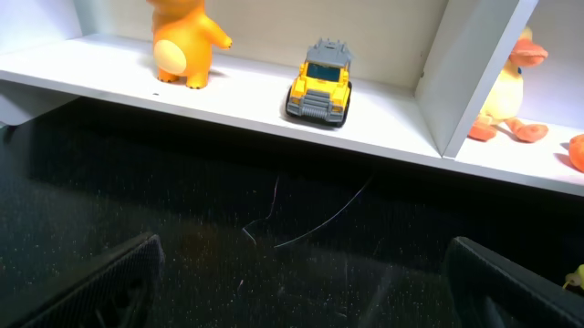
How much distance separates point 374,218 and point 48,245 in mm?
326

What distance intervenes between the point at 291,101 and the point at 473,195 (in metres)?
0.295

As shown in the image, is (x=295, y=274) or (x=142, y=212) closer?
(x=295, y=274)

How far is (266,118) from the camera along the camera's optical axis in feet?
0.995

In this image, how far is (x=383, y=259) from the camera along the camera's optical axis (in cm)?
29.5

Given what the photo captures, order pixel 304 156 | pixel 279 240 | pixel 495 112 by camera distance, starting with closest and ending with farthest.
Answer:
pixel 279 240, pixel 495 112, pixel 304 156

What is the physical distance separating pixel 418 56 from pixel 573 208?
0.983 ft

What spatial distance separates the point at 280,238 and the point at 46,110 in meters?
0.420

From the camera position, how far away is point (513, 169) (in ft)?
0.934

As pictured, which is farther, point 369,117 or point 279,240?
point 369,117

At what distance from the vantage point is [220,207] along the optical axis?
329 mm

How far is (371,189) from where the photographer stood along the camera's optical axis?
38.7 cm

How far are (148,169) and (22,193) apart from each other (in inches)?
4.90

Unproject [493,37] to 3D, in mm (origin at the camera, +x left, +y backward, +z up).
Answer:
(-168, -237, 103)

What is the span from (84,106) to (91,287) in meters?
0.515

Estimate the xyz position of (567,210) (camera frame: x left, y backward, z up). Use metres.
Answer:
(-0.381, -0.397, -0.063)

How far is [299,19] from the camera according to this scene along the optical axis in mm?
415

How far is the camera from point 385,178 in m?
0.413

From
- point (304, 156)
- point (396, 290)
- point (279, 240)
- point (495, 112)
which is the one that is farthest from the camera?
point (304, 156)

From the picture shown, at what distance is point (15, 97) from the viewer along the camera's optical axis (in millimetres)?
402

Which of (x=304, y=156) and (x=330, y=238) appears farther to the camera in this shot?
(x=304, y=156)

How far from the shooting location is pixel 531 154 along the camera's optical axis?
31.1 cm

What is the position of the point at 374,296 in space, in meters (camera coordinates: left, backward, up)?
(-0.079, -0.260, -0.116)
